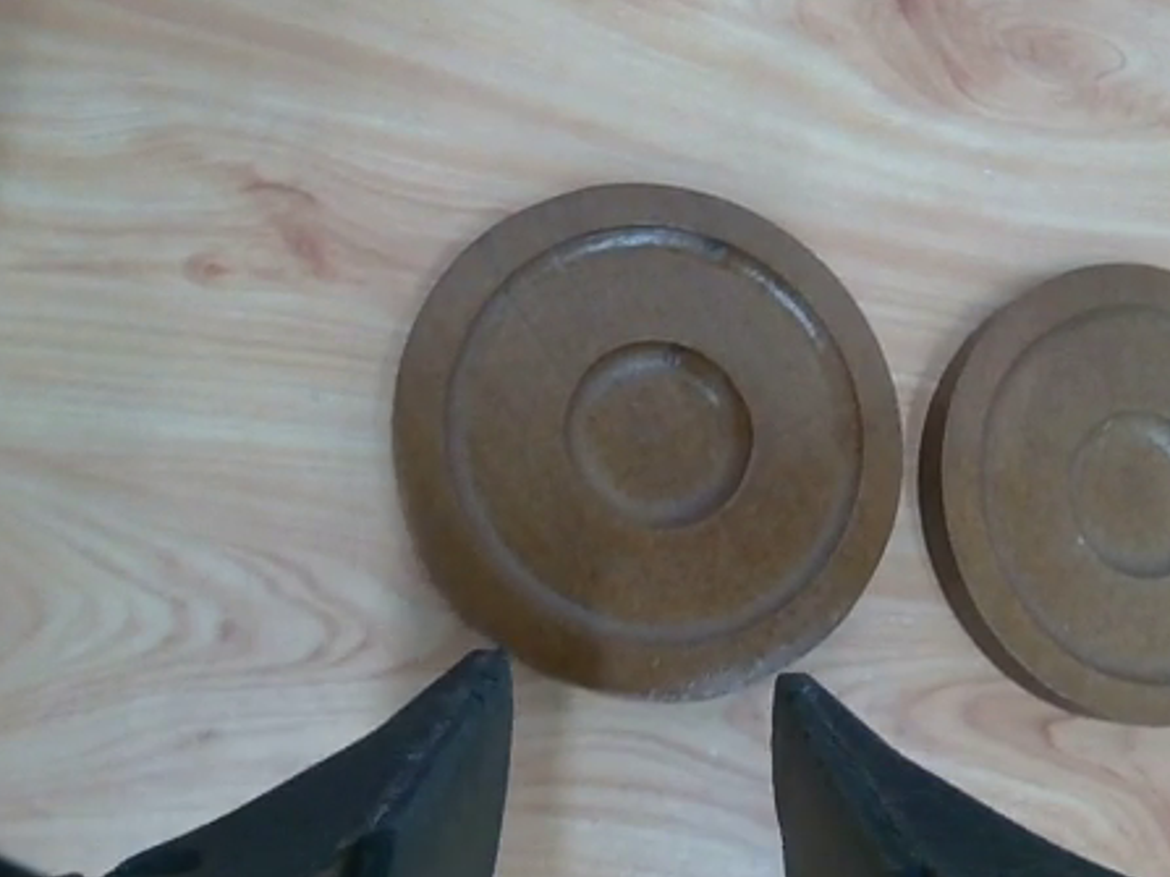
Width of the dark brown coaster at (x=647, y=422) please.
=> 107mm
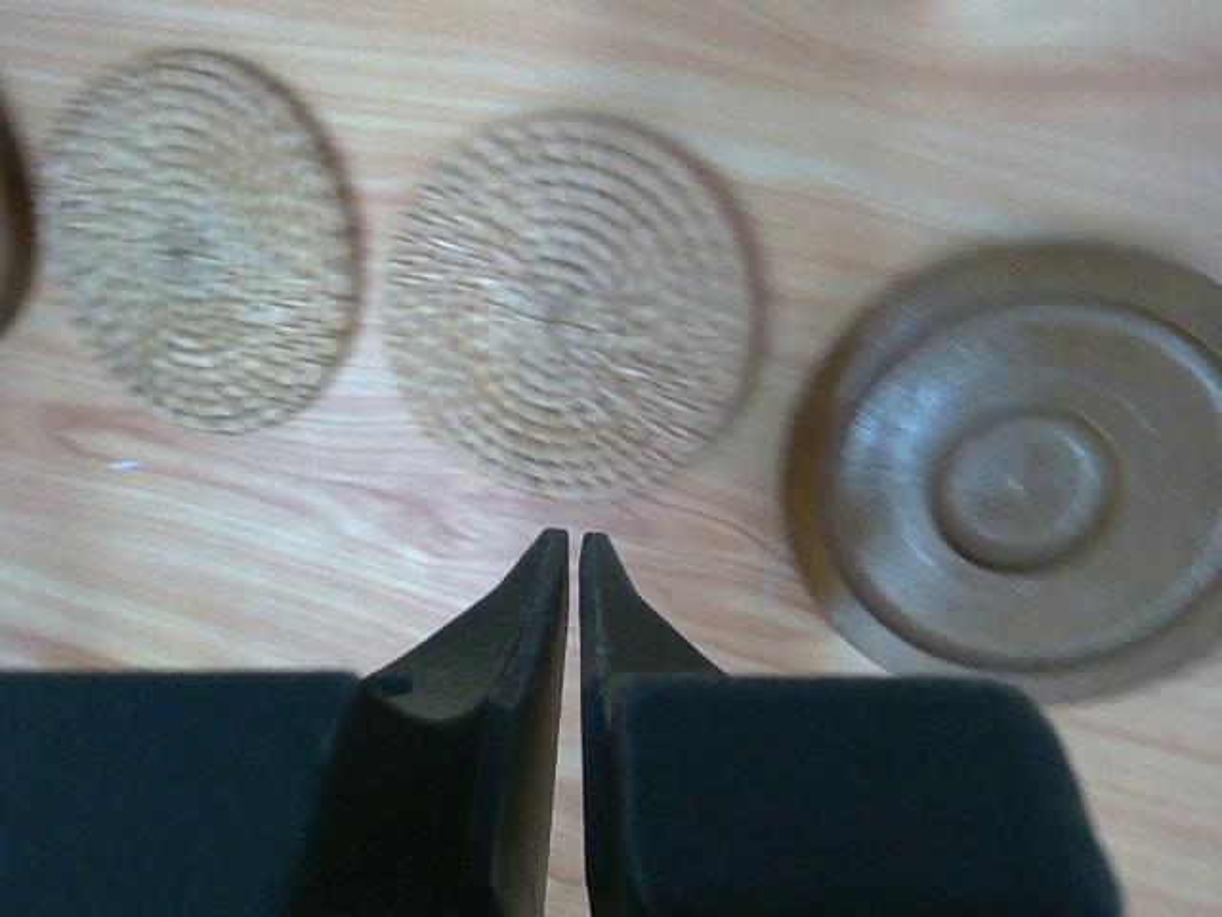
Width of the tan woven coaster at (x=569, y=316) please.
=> 97mm
